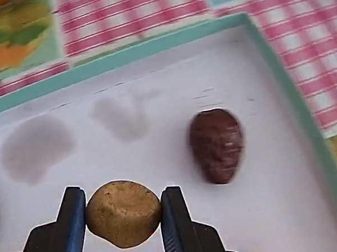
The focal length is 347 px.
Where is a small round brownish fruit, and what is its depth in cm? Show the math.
Location: (123, 214)
Edges: (91, 194), (155, 231)
Apparent size = √((155 - 91)² + (231 - 194)²) = 74 px
Real size ≈ 2.6 cm
Distance = focal length · real size / apparent size = 347 · 2.6 / 74 = 12.2 cm
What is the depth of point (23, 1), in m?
0.329
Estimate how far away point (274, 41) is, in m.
0.243
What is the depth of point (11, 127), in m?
0.258
